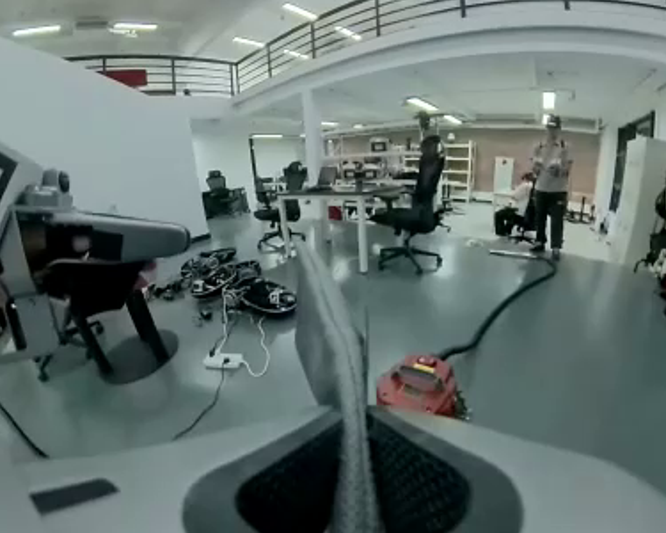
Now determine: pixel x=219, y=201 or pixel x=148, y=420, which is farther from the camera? pixel x=219, y=201
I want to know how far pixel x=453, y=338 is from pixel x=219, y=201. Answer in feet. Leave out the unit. 21.7
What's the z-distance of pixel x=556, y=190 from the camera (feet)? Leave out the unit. 7.8
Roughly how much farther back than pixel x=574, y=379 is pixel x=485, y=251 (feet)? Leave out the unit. 6.0
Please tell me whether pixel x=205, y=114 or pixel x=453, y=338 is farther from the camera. pixel x=205, y=114
